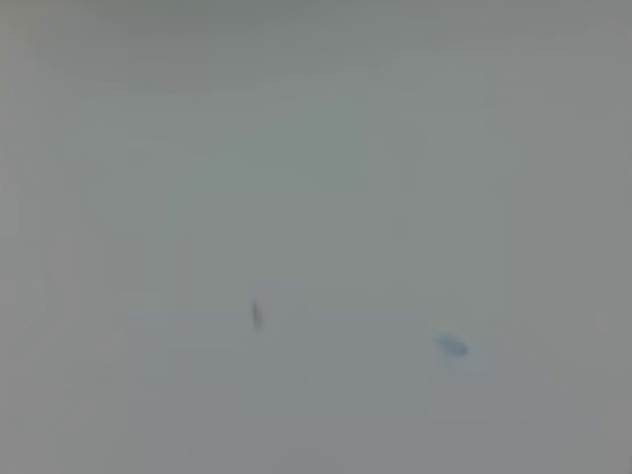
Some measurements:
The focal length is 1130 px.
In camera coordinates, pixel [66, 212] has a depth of 42.9 cm.
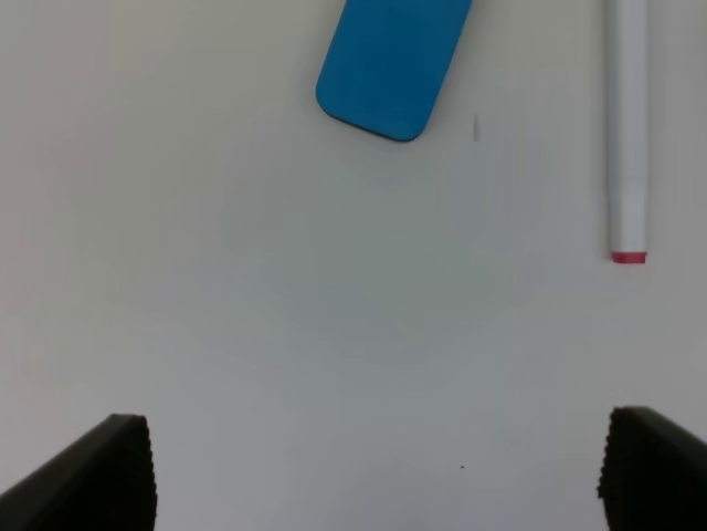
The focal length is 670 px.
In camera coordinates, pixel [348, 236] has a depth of 26.2 cm.
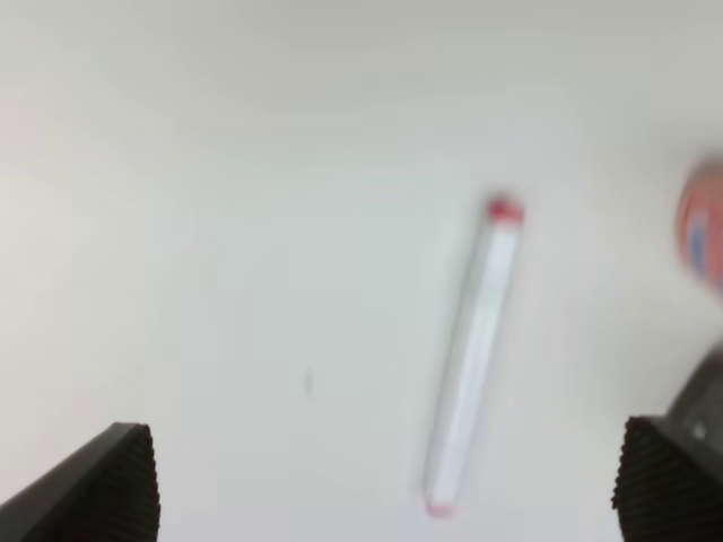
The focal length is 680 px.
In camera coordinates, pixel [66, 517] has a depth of 8.9 cm.
